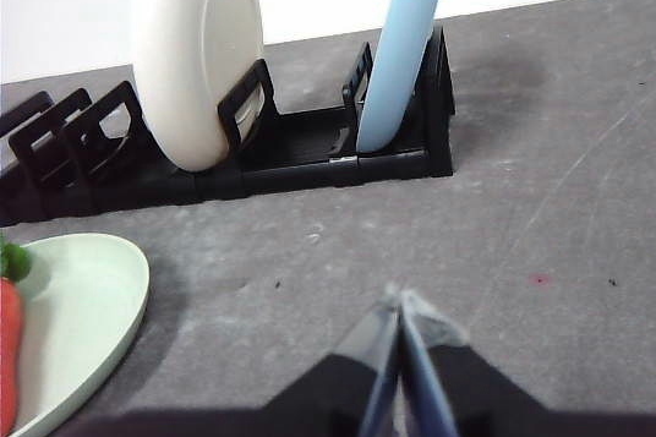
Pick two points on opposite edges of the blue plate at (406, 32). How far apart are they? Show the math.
True size ≈ 3.0 cm
Opposite edges: (385, 23), (429, 35)
Size in the image = √((429 - 385)² + (35 - 23)²) = 46 px
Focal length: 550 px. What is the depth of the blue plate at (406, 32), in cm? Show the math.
Distance = focal length × true size / size in the image = 550 × 3.0 / 46 = 35.9 cm
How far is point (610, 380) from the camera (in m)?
0.24
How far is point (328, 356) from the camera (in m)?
0.10
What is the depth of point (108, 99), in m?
0.48
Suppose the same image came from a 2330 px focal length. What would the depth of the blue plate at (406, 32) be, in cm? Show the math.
Distance = focal length × true size / size in the image = 2330 × 3.0 / 46 = 152.0 cm
